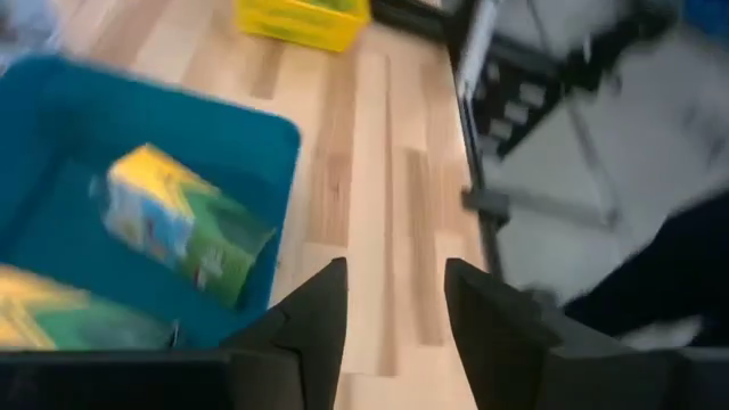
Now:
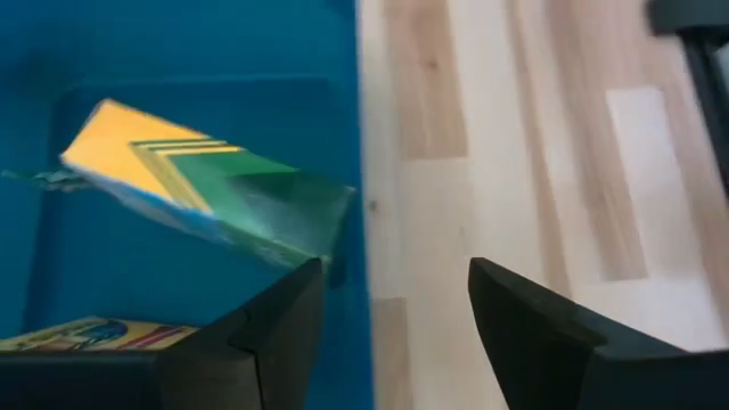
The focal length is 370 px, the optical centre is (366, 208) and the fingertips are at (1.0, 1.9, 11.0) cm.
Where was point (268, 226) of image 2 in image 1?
[226, 235]
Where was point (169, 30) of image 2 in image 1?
[173, 122]
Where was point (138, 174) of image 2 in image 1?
[158, 189]
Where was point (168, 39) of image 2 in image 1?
[171, 127]
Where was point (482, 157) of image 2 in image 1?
[355, 250]
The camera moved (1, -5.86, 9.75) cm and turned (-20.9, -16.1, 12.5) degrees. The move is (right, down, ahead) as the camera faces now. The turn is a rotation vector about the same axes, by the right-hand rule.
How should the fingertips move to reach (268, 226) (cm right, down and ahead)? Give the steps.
Match in image 1: (226, 235)
Lens distortion: small
Corrected for the turn = (226, 235) rotated by (20.9, 16.1, -12.5) degrees = (328, 118)
Parallax in y = 118 − 226 = -108 px
Pixels from centre = 118 − 208 = -90 px
Depth = (focal length × move down − pixels from centre × move ahead) / parallax = (370 × (-5.86) − (-90) × 9.75) / (-108) = (-2168.2 − (-877.5)) / (-108) = -1290.7 / (-108) = 12.0 cm
Right of the camera = (x − centre x) × depth / focal length = (268 − 366) × 12.0 / 370 = -3.2 cm
Down from the camera = (y − centre y) × depth / focal length = (226 − 208) × 12.0 / 370 = 0.6 cm
From the fingertips = (right, down, depth) − fingertips = (-3.2, 0.6, 12.0) − (1.0, 1.9, 11.0) = (-4.2, -1.3, 1.0) cm
Between the fingers? maybe
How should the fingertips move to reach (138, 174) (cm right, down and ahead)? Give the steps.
Match in image 1: (158, 189)
Lens distortion: small
Corrected for the turn = (158, 189) rotated by (20.9, 16.1, -12.5) degrees = (257, 90)
Parallax in x = 257 − 138 = 119 px
Pixels from centre = 257 − 366 = -109 px
Depth = (focal length × move right − pixels from centre × move ahead) / parallax = (370 × 1 − (-109) × 9.75) / 119 = (370 − (-1062.75)) / 119 = 1432.75 / 119 = 12.0 cm
Right of the camera = (x − centre x) × depth / focal length = (138 − 366) × 12.0 / 370 = -7.4 cm
Down from the camera = (y − centre y) × depth / focal length = (174 − 208) × 12.0 / 370 = -1.1 cm
From the fingertips = (right, down, depth) − fingertips = (-7.4, -1.1, 12.0) − (1.0, 1.9, 11.0) = (-8.4, -3.0, 1.0) cm
Between the fingers? no
